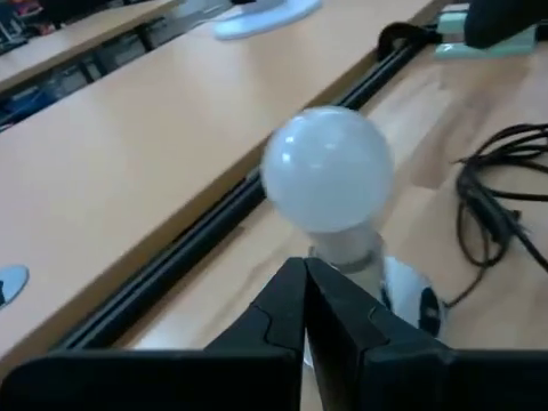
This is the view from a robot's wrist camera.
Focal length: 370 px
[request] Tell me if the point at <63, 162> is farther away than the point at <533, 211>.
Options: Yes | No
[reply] Yes
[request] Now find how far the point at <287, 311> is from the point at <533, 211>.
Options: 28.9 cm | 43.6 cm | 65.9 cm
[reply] 28.9 cm
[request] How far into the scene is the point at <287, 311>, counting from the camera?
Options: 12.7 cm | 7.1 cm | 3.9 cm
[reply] 7.1 cm
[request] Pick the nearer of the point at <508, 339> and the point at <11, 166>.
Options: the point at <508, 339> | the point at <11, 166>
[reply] the point at <508, 339>
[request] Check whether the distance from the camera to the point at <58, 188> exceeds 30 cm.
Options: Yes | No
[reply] Yes
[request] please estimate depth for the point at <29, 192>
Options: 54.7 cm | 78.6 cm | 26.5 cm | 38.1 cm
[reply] 54.7 cm
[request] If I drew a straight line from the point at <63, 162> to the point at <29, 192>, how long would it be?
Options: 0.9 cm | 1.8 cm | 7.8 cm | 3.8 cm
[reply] 7.8 cm
